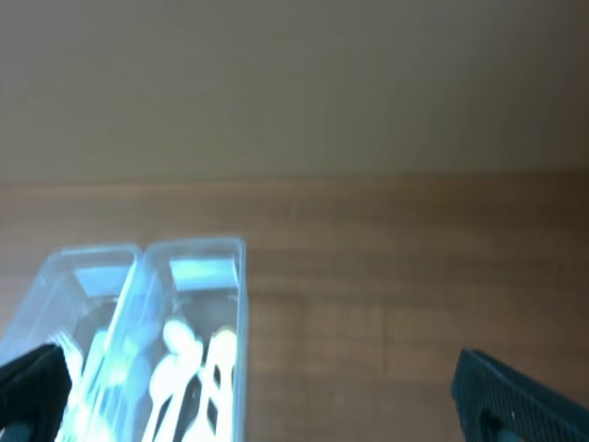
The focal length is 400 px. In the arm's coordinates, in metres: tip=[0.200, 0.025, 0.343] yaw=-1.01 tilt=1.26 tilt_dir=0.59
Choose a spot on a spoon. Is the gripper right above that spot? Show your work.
Spoon: at (161, 391)
Spot straight below the gripper: below the picture
Error right in the picture ≈ -0.155 m
Error up in the picture ≈ 0.162 m
Picture right, in the arm's axes = (cos(yaw), sin(yaw)) = (cos(-1.01), sin(-1.01)) = (0.532, -0.847)
Picture up, in the arm's axes = (-sin(yaw), cos(yaw)) = (0.847, 0.532)
Move = error right × picture right + error up × picture up = -0.155 × (0.532, -0.847) + 0.162 × (0.847, 0.532) = (0.055, 0.217) m
Goal = tip + move = (0.200, 0.025) + (0.055, 0.217) = (0.255, 0.242) m
Distance to move = √(0.055² + 0.217²) = 0.224 m
Lined up (within 0.02 m)? 0.224 ≥ 0.02, so no
